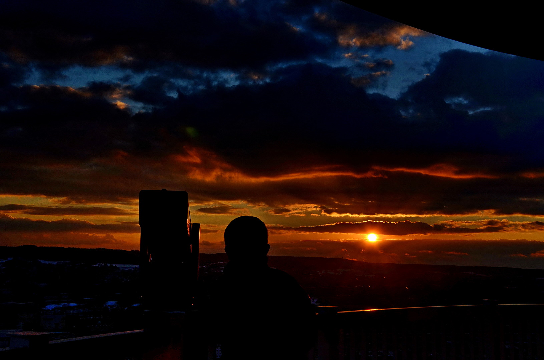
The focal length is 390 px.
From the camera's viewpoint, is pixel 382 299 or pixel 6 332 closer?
pixel 6 332

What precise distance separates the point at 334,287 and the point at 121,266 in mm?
6946

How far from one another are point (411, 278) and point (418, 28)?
824cm

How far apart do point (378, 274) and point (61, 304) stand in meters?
8.05

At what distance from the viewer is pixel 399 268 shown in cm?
1173

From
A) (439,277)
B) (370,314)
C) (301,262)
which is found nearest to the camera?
(370,314)

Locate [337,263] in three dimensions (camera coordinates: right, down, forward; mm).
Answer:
(2095, 2702, 12492)

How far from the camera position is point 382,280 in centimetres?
1021

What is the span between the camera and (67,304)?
338 inches

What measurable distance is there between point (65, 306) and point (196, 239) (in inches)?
271

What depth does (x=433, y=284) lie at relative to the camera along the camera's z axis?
9.55 meters

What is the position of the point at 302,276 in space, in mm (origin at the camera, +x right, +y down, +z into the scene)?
(857, 2716, 10945)

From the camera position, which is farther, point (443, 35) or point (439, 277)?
point (439, 277)

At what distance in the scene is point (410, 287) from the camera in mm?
9461

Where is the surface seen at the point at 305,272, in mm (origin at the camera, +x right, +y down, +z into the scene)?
(979, 2691, 11273)

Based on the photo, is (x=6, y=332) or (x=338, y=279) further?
(x=338, y=279)

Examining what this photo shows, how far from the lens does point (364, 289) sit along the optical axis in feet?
30.8

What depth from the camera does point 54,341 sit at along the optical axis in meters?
2.18

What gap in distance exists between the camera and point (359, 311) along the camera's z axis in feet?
12.1

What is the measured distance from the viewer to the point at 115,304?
8.17 m

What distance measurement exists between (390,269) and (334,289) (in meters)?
2.98

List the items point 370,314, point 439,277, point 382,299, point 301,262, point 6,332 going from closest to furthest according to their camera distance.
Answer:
point 6,332, point 370,314, point 382,299, point 439,277, point 301,262

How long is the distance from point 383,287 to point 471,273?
3.25 meters
